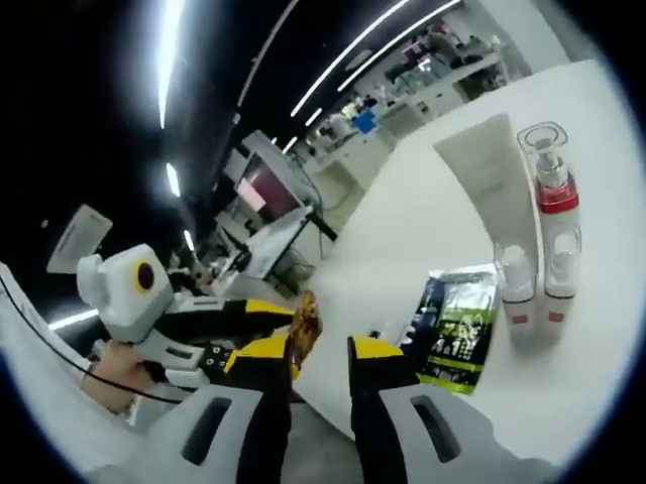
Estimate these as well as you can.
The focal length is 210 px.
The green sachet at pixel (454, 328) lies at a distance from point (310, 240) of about 1842 millimetres.
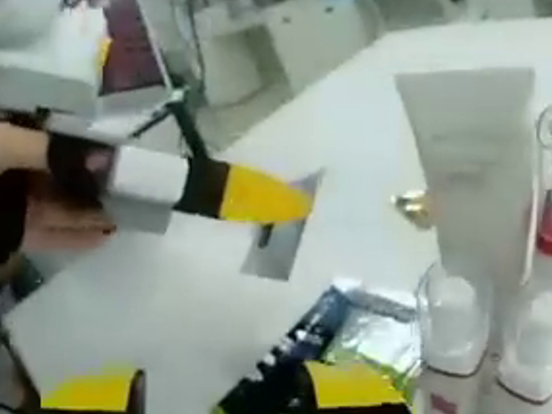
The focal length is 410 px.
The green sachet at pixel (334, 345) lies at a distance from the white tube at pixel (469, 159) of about 181 millimetres.
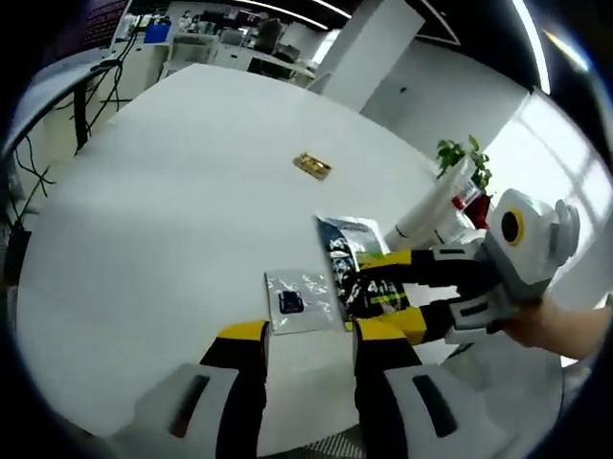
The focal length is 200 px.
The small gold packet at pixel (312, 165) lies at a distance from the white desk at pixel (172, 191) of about 241 millimetres.
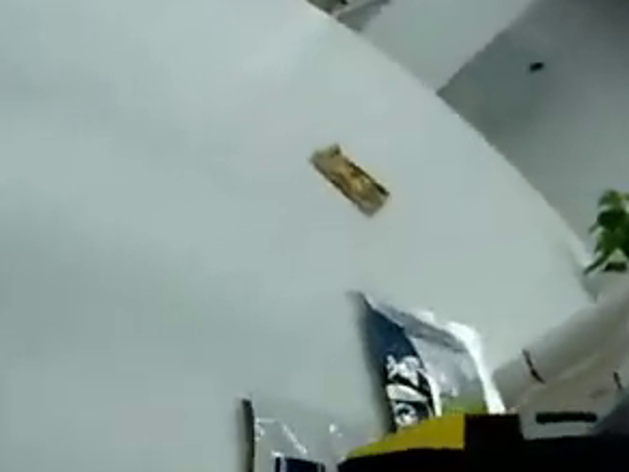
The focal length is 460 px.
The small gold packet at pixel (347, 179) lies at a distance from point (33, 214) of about 237 millimetres.
